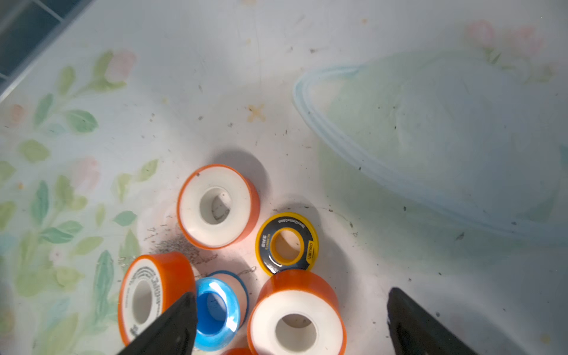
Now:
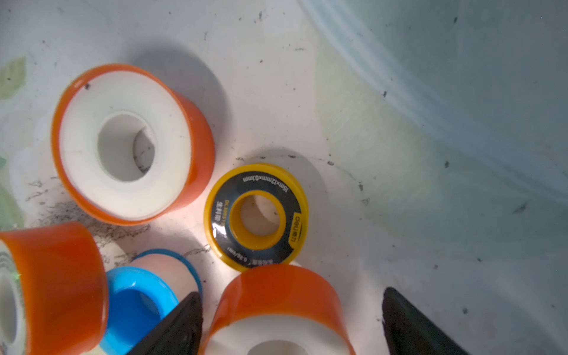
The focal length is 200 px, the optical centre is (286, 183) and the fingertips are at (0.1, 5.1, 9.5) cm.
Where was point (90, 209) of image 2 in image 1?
[191, 241]
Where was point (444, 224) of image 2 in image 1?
[410, 248]
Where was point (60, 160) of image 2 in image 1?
[179, 213]
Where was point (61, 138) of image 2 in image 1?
[181, 201]
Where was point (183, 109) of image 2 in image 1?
[247, 183]
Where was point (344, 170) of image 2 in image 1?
[339, 215]
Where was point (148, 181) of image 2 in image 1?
[225, 224]
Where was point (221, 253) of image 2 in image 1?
[264, 267]
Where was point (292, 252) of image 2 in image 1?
[308, 266]
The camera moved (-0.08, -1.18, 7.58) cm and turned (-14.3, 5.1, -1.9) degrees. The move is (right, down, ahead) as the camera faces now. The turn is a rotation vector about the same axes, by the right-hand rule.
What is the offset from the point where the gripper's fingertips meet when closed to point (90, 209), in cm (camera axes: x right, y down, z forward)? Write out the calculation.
In image 1: (191, 241)
Lens distortion: small
With the camera's turn undone = (191, 241) rotated by (14.3, -5.1, 1.9) degrees = (171, 188)
Disparity in x = 171 − 90 = 81 px
Pixels from centre = 171 − 286 = -115 px
Depth = (focal length × move right − pixels from centre × move ahead) / disparity = (200 × (-0.08) − (-115) × 7.58) / 81 = (-16 − (-871.7)) / 81 = 855.7 / 81 = 10.6 cm
Right of the camera = (x − centre x) × depth / focal length = (90 − 286) × 10.6 / 200 = -10.4 cm
Down from the camera = (y − centre y) × depth / focal length = (209 − 183) × 10.6 / 200 = 1.4 cm
Offset = (right, down, depth) − fingertips = (-10.4, 1.4, 10.6) − (0.1, 5.1, 9.5) = (-10.5, -3.7, 1.1) cm
If I closed now, would that point be between the fingertips? no
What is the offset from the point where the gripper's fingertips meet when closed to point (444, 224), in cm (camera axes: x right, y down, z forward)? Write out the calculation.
In image 1: (410, 248)
Lens distortion: small
With the camera's turn undone = (410, 248) rotated by (14.3, -5.1, 1.9) degrees = (380, 198)
Disparity in x = 380 − 444 = -64 px
Pixels from centre = 380 − 286 = 94 px
Depth = (focal length × move right − pixels from centre × move ahead) / disparity = (200 × (-0.08) − 94 × 7.58) / (-64) = (-16 − 712.52) / (-64) = -728.52 / (-64) = 11.4 cm
Right of the camera ≈ 9.0 cm
Down from the camera ≈ 2.1 cm
Offset = (right, down, depth) − fingertips = (9.0, 2.1, 11.4) − (0.1, 5.1, 9.5) = (8.9, -3.0, 1.9) cm
If I closed now, would that point be between the fingertips? no
